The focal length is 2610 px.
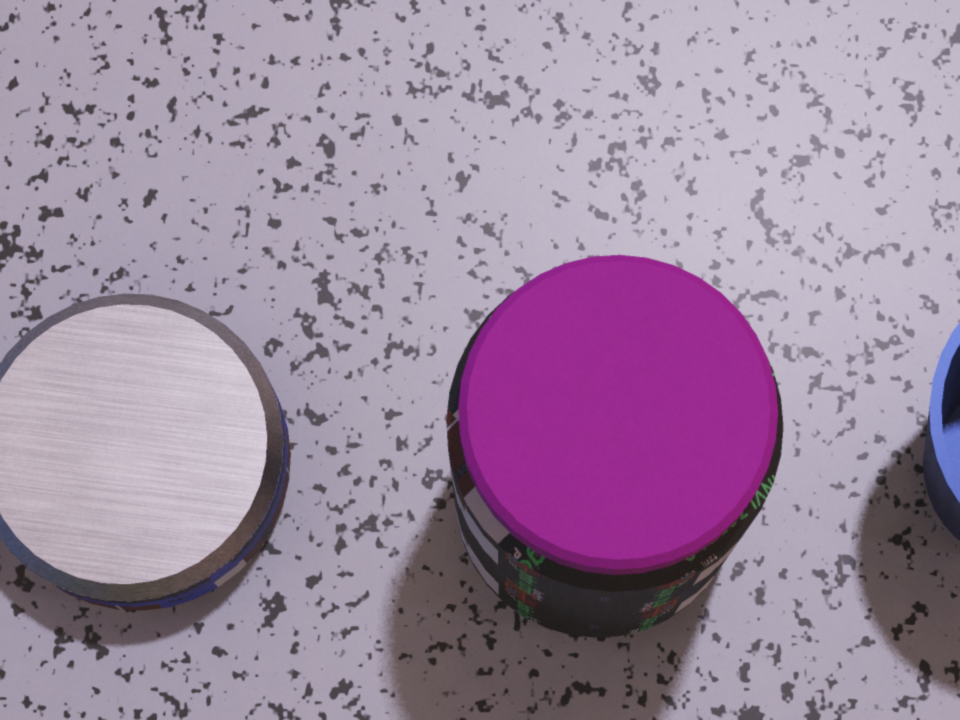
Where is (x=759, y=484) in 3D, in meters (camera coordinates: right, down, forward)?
(0.064, 0.028, 0.597)

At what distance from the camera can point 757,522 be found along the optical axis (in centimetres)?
73.9

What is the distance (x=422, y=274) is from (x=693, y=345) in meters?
0.167

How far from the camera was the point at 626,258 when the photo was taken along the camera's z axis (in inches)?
23.87

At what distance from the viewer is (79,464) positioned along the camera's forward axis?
0.708m

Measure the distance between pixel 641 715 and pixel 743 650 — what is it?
0.111 ft

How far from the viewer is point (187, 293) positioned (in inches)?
29.66

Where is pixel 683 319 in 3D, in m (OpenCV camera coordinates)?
(0.047, -0.009, 0.602)

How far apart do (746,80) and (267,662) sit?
0.218 m

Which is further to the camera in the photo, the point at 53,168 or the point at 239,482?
the point at 53,168

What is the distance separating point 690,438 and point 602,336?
0.031m

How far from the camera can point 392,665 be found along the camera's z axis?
2.402ft

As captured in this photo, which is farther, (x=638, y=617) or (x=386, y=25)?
(x=386, y=25)

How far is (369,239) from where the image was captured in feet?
2.480

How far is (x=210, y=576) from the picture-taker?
2.324 ft

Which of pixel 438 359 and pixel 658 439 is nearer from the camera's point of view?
pixel 658 439

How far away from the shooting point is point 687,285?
60.4 cm
